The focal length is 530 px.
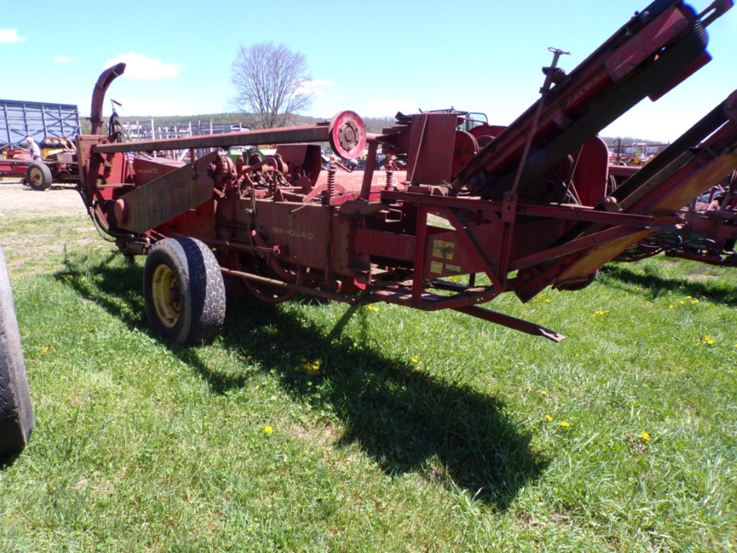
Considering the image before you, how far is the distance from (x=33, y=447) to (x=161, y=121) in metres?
52.9

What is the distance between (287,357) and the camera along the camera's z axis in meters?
4.35

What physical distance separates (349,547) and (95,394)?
2.12 metres

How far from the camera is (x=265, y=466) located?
2965 mm

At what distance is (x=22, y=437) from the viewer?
283 centimetres

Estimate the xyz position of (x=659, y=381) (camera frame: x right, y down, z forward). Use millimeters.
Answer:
(2317, 834, 4199)

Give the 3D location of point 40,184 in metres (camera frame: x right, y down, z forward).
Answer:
(-3.83, -1.08, 6.17)

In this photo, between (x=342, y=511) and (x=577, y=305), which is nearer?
(x=342, y=511)

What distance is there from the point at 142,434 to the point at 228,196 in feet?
7.67

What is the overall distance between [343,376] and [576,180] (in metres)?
2.15

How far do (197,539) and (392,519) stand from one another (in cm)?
94

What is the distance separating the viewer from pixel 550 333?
137 inches

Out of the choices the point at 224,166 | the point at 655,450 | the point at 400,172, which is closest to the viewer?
the point at 655,450

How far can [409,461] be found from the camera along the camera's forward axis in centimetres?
312

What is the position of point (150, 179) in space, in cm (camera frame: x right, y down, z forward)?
(-255, -113, 616)

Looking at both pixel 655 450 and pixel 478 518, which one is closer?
pixel 478 518

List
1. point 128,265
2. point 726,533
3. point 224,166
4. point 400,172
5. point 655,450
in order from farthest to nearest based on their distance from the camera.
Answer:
point 128,265 → point 400,172 → point 224,166 → point 655,450 → point 726,533

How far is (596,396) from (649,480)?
36.5 inches

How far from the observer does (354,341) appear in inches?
185

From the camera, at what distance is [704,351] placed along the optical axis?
15.8 feet

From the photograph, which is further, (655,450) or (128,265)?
(128,265)

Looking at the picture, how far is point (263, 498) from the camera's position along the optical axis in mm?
2748

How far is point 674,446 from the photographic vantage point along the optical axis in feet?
10.8
